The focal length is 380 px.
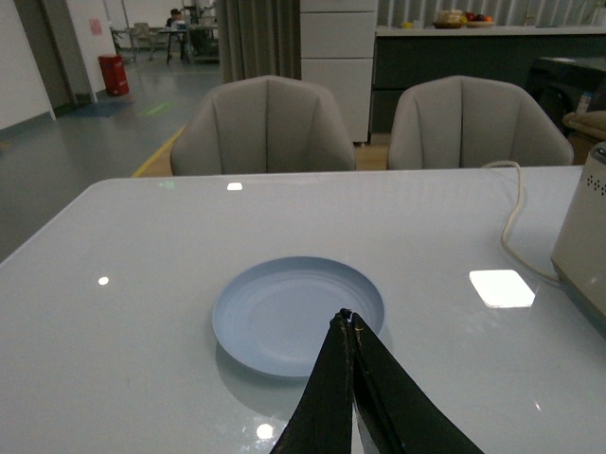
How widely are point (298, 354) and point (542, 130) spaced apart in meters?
0.918

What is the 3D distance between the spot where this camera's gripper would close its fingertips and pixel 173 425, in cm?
32.0

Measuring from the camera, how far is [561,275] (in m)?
0.499

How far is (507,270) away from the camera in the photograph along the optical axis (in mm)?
533

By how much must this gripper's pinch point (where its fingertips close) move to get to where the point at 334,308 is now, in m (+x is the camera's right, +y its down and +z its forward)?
(0.030, 0.074, 0.368)

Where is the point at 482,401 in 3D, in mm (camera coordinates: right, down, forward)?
(173, 164, 362)

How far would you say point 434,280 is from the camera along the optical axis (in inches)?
20.39

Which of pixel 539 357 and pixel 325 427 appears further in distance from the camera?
pixel 539 357

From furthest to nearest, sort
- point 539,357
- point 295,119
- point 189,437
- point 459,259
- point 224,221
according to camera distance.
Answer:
point 295,119
point 224,221
point 459,259
point 539,357
point 189,437

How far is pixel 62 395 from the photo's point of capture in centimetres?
37.8

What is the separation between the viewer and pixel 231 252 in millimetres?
590

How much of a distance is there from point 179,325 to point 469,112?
3.044ft

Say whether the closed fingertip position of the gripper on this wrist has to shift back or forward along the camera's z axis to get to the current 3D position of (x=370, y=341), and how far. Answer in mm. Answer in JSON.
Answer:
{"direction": "back", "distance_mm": 18}

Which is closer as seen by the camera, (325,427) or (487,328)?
(325,427)

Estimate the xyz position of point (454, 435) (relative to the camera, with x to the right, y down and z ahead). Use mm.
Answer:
(25, 34, 62)

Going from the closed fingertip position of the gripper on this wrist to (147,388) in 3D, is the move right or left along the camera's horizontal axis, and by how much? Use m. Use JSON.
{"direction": "left", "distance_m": 0.168}

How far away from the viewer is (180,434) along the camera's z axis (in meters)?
0.339

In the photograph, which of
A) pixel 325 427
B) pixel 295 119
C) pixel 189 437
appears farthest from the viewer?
pixel 295 119

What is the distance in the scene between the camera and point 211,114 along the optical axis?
98.5 centimetres

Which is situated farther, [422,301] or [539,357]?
[422,301]

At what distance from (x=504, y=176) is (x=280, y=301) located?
620 mm

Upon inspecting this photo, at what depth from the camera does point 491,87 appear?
3.311 feet

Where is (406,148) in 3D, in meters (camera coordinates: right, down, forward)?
(0.260, -0.212, 0.953)

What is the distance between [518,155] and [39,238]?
110.1 centimetres

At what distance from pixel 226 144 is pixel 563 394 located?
2.894 ft

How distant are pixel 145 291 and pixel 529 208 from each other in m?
0.669

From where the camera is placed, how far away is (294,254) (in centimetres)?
57.6
